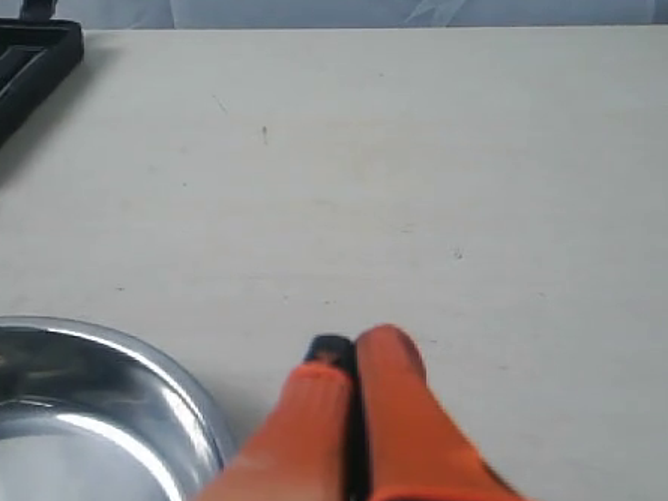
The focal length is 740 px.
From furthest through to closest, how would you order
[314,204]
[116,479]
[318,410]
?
[314,204], [116,479], [318,410]

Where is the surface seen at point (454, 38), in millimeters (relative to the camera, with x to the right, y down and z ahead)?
(104, -183, 624)

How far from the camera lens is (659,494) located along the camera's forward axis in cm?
29.4

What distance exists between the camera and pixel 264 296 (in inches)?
15.28

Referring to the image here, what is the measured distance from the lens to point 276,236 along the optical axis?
0.426 m

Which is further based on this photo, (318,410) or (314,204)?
(314,204)

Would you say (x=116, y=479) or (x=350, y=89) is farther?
(x=350, y=89)

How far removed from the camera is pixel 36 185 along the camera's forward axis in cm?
47.7

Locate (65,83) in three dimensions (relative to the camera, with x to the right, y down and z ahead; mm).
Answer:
(-211, -132, 584)

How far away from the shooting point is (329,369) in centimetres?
10.2

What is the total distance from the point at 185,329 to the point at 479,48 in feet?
1.209

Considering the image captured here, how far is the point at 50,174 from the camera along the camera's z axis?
48.5cm

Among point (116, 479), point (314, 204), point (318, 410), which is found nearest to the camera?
point (318, 410)

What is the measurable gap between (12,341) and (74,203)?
0.461 feet

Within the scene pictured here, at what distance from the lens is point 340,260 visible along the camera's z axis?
408 mm

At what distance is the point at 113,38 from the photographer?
0.651 m

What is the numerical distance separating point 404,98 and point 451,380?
26.8 cm

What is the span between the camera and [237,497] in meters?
0.075

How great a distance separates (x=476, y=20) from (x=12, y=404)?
0.522 metres

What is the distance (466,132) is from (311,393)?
1.414 feet

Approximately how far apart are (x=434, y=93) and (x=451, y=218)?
156 millimetres

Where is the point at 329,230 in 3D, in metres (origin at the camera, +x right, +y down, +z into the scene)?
(-0.003, -0.012, 0.428)
